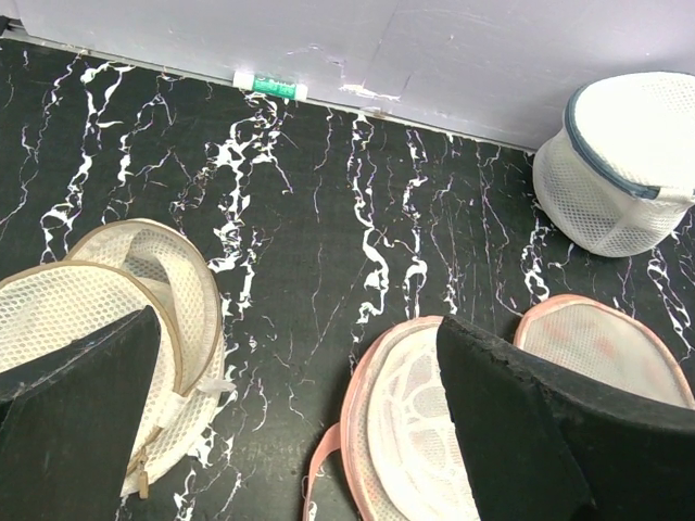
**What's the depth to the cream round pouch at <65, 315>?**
It's about 31.7cm away.

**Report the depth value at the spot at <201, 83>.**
That's 47.7cm.

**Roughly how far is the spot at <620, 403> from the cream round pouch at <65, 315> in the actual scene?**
roughly 34.2cm

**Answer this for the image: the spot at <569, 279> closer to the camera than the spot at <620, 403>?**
No

